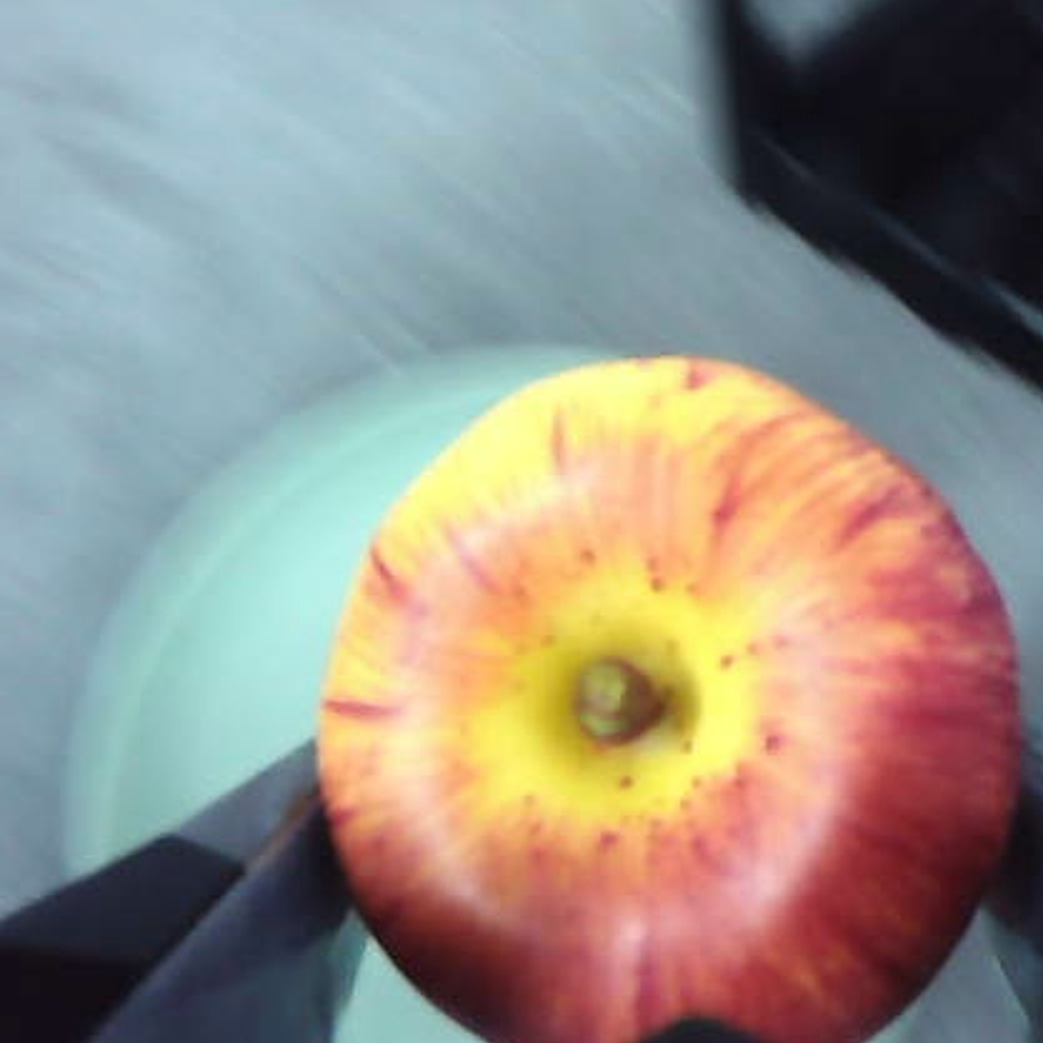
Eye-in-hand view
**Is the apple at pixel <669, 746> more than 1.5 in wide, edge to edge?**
yes

